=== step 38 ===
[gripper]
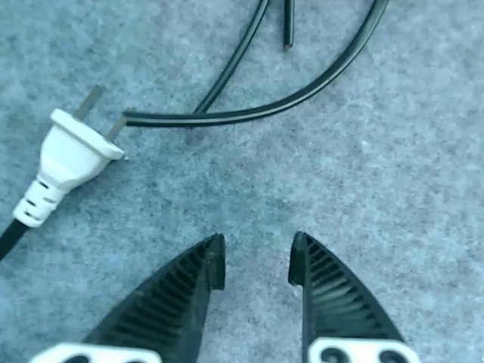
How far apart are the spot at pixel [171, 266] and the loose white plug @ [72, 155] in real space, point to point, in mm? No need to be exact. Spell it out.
forty-eight millimetres
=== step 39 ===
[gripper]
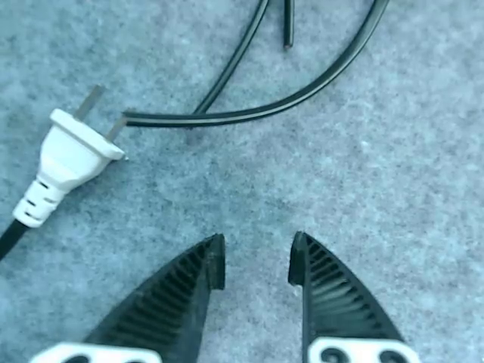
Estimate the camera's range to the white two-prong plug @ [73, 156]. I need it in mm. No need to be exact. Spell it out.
one hundred ten millimetres
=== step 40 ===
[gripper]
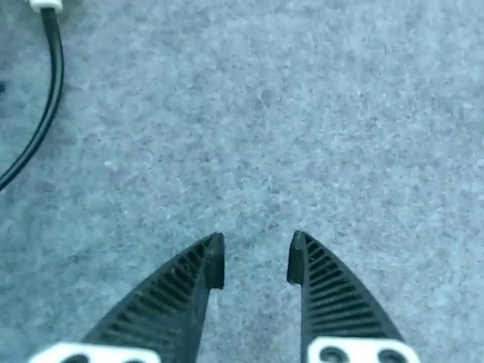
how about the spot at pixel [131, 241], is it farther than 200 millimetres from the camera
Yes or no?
no
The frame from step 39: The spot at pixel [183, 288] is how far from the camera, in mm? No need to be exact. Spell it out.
ninety-six millimetres
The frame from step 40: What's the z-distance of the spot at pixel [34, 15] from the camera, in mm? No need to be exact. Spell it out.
one hundred forty-three millimetres
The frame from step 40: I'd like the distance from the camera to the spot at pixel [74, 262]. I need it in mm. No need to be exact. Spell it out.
one hundred twenty-eight millimetres
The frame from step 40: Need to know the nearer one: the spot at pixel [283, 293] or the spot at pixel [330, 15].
the spot at pixel [283, 293]
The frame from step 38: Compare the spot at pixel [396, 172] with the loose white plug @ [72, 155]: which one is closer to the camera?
the loose white plug @ [72, 155]
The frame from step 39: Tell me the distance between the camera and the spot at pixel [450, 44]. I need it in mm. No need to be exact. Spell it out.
one hundred thirty-eight millimetres
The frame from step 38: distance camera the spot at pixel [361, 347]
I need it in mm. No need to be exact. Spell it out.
seventy-five millimetres
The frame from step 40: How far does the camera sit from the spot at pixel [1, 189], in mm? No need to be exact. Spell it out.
one hundred eighteen millimetres
